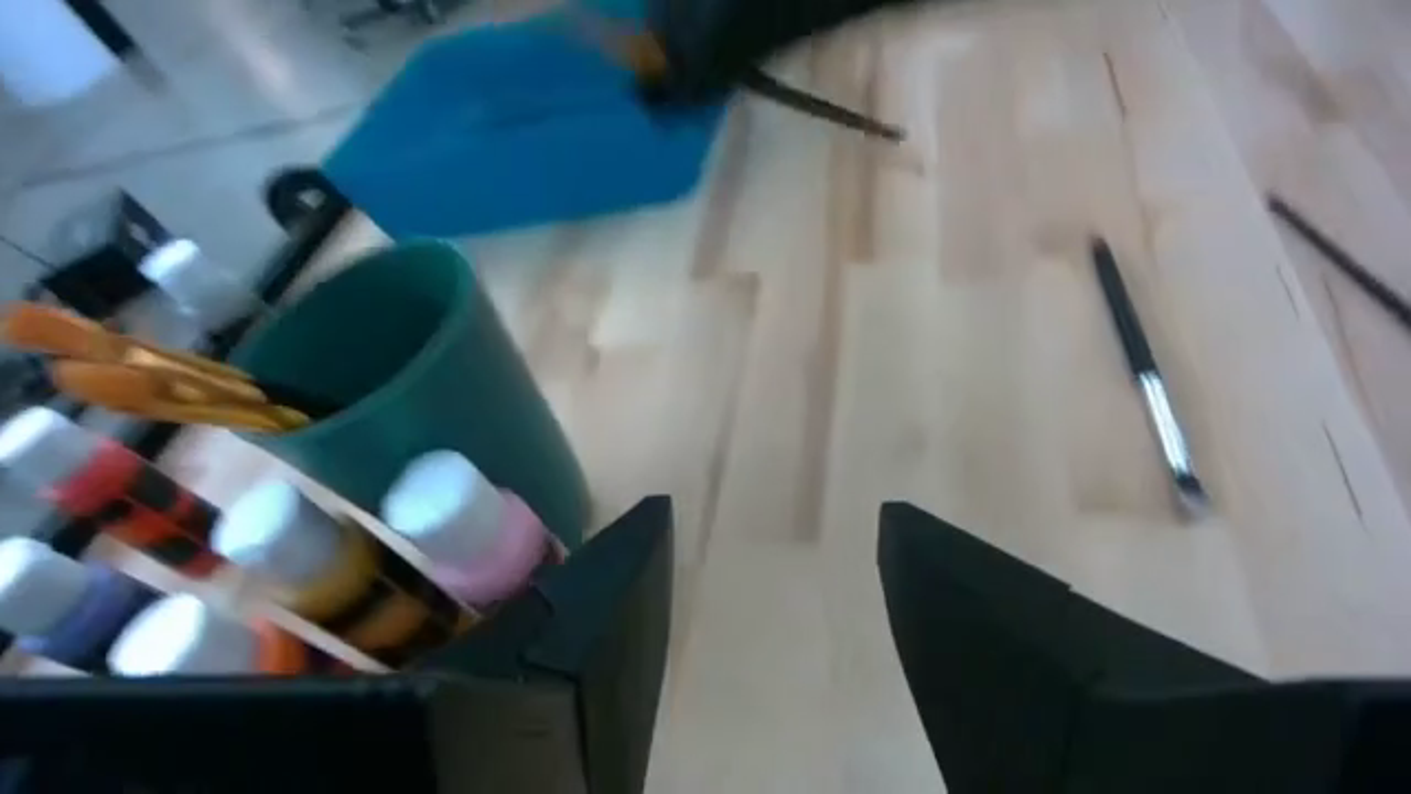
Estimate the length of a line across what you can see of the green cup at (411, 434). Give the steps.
Actual span ≈ 7.3 cm
Endpoints: (324, 483), (528, 369)
Span in the image = sqrt((528 - 324)^2 + (483 - 369)^2) = 234 px
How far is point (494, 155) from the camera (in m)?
0.43
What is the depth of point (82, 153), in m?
3.89
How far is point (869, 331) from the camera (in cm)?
32.1
